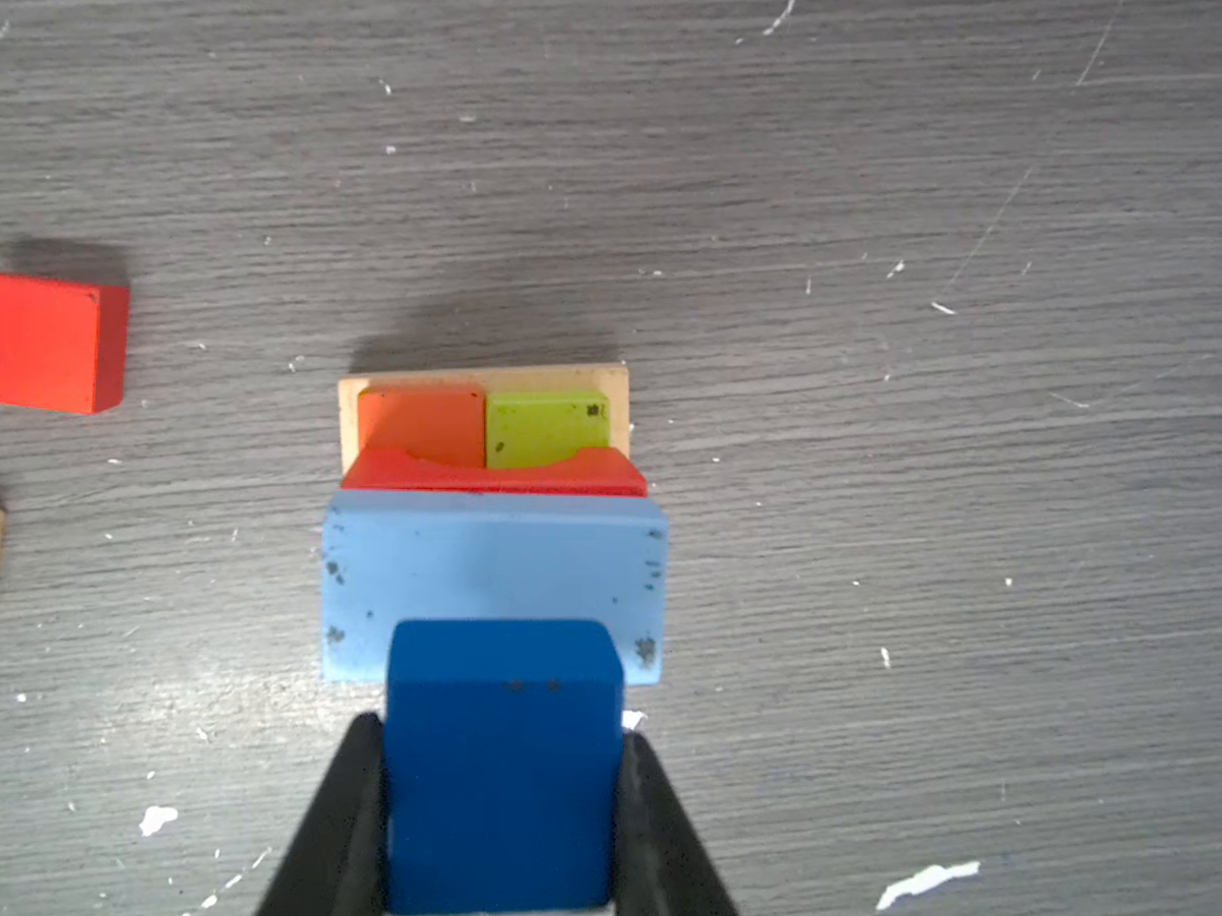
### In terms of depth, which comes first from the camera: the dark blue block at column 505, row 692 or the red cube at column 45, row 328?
The dark blue block

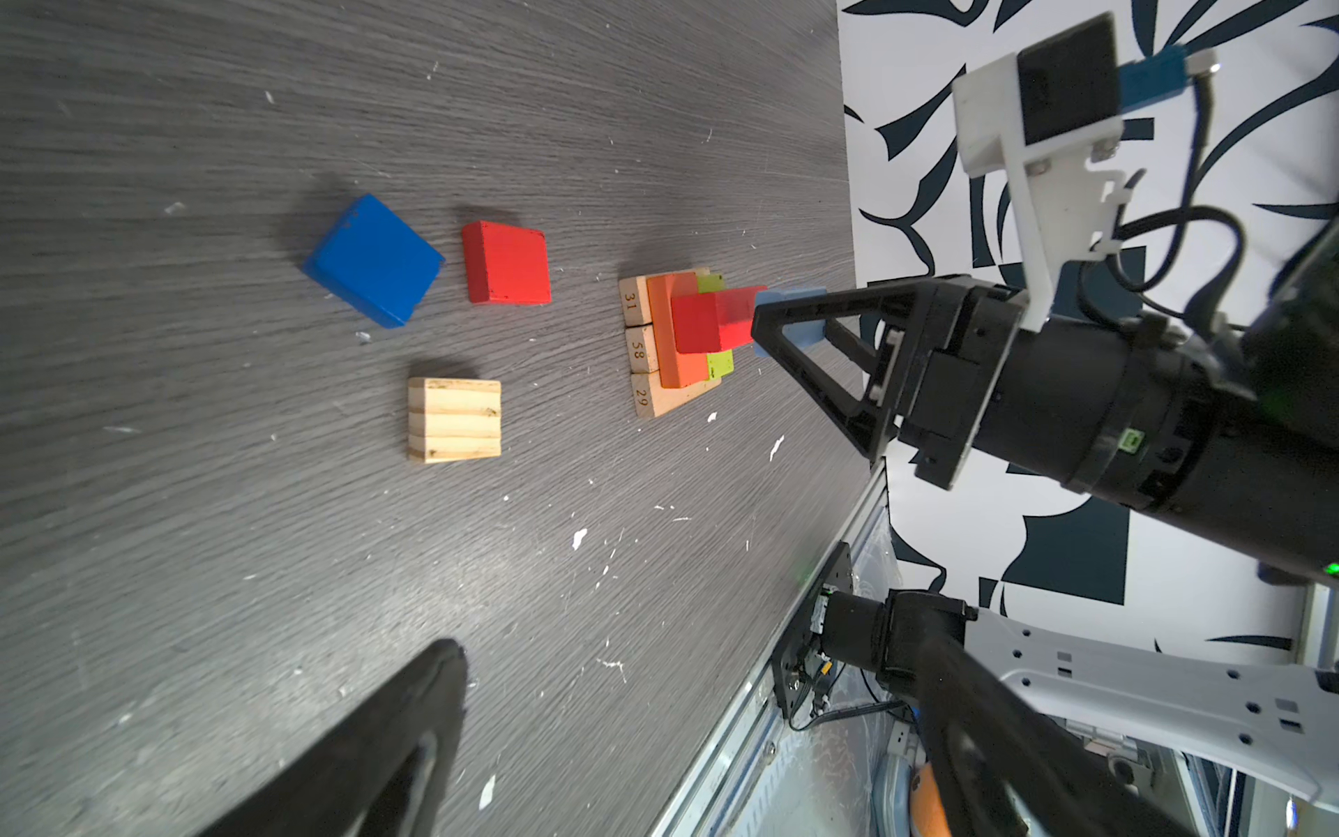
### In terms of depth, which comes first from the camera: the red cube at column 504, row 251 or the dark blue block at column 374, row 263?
The dark blue block

